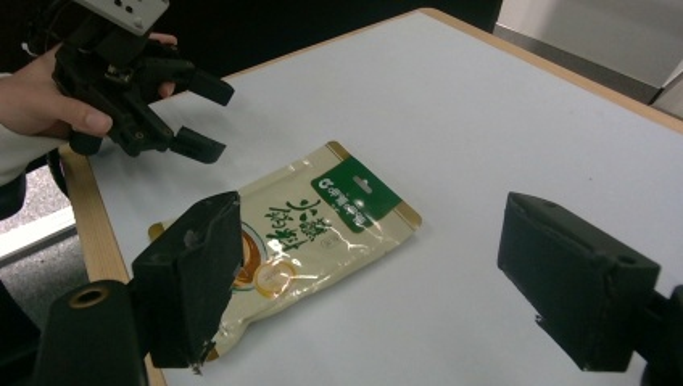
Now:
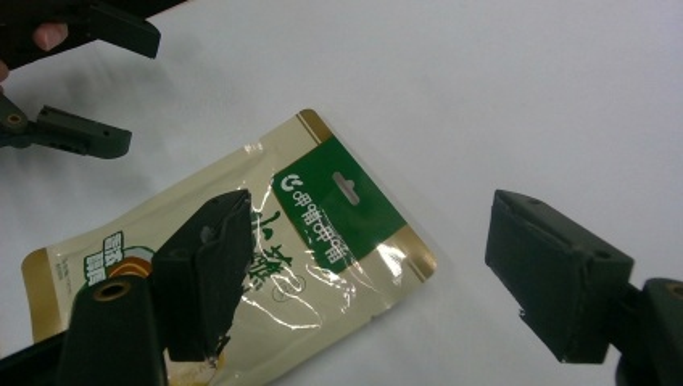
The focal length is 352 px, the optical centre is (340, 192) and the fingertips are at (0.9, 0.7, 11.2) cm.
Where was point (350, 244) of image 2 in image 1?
[368, 214]
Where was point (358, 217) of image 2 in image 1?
[371, 200]
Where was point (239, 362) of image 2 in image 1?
[304, 280]
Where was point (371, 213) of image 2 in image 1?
[379, 197]
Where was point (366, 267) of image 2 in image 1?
[378, 226]
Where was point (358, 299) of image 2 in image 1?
[375, 244]
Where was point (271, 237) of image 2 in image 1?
[316, 213]
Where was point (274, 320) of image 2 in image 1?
[325, 257]
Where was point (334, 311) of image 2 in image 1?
[360, 251]
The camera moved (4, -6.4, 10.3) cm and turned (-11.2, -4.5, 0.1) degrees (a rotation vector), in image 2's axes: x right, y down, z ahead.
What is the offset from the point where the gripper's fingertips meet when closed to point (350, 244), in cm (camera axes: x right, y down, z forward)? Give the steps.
In image 1: (368, 214)
Lens distortion: small
Corrected for the turn = (368, 214) rotated by (11.2, 4.5, -0.1) degrees = (396, 145)
Shift in y = 145 - 244 = -99 px
Pixels from centre = 145 - 192 = -47 px
Depth = (focal length × move down - pixels from centre × move ahead) / shift = (352 × (-6.4) - (-47) × 10.3) / (-99) = (-2252.8 - (-484.1)) / (-99) = -1768.7 / (-99) = 17.9 cm
Right of the camera = (x - centre x) × depth / focal length = (350 - 340) × 17.9 / 352 = 0.5 cm
Down from the camera = (y - centre y) × depth / focal length = (244 - 192) × 17.9 / 352 = 2.6 cm
From the fingertips = (right, down, depth) - fingertips = (0.5, 2.6, 17.9) - (0.9, 0.7, 11.2) = (-0.4, 1.9, 6.7) cm
Between the fingers? no
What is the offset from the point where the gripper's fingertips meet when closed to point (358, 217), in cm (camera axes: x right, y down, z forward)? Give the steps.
In image 1: (371, 200)
Lens distortion: small
Corrected for the turn = (371, 200) rotated by (11.2, 4.5, -0.1) degrees = (400, 130)
Shift in y = 130 - 217 = -87 px
Pixels from centre = 130 - 192 = -62 px
Depth = (focal length × move down - pixels from centre × move ahead) / shift = (352 × (-6.4) - (-62) × 10.3) / (-87) = (-2252.8 - (-638.6)) / (-87) = -1614.2 / (-87) = 18.6 cm
Right of the camera = (x - centre x) × depth / focal length = (358 - 340) × 18.6 / 352 = 1.0 cm
Down from the camera = (y - centre y) × depth / focal length = (217 - 192) × 18.6 / 352 = 1.3 cm
From the fingertips = (right, down, depth) - fingertips = (1.0, 1.3, 18.6) - (0.9, 0.7, 11.2) = (0.1, 0.6, 7.4) cm
Between the fingers? no
